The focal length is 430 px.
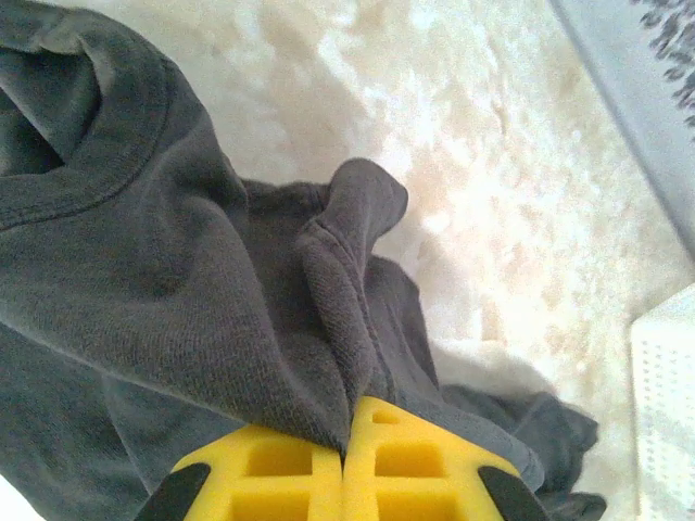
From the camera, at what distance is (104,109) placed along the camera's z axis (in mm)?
157

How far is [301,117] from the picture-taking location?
24.6 cm

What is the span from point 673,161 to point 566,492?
361 millimetres

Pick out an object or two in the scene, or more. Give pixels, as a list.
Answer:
- t-shirt (163,271)

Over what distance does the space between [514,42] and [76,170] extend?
1.073 ft

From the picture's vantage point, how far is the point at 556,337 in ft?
1.277

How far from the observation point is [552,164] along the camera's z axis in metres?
0.367

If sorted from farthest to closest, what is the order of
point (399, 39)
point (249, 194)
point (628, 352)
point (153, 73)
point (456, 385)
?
point (628, 352), point (456, 385), point (399, 39), point (249, 194), point (153, 73)

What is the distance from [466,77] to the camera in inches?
12.19

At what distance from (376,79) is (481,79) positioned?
0.320 ft

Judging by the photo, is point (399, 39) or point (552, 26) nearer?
point (399, 39)

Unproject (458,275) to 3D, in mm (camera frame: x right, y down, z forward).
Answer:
(89, 8, 319)

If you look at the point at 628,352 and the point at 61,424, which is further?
the point at 628,352

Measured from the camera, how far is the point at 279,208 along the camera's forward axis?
221mm

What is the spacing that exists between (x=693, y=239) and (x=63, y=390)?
0.646m

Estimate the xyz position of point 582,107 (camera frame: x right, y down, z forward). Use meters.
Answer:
(0.221, -0.142, 0.385)

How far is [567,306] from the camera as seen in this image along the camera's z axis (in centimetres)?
39.4

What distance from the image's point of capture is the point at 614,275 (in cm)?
43.2
